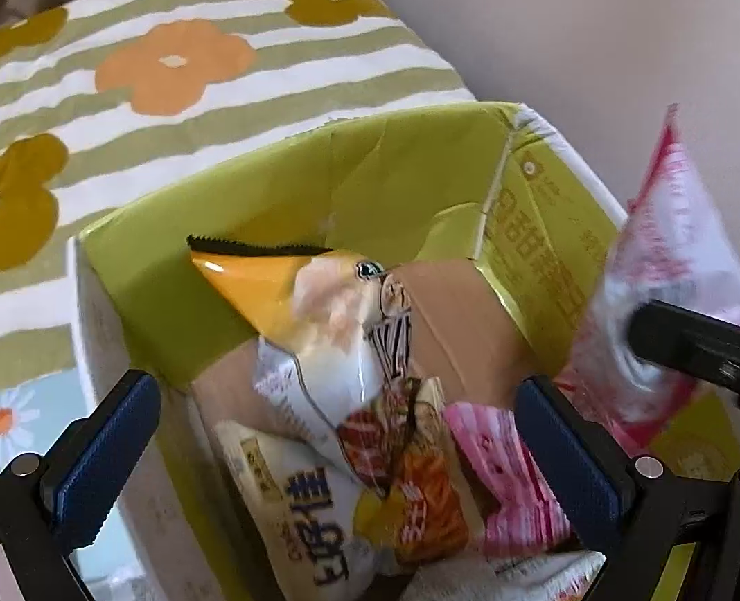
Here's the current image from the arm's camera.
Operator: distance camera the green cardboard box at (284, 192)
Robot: Approx. 7.6 inches.
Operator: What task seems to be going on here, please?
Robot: A gripper seems to be moving snack packets into or out of a box.
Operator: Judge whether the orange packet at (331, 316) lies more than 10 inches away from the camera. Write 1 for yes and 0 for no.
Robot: 0
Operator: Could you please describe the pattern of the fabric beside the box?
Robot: Stripes with large flowers
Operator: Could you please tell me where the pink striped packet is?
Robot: Inside the green box
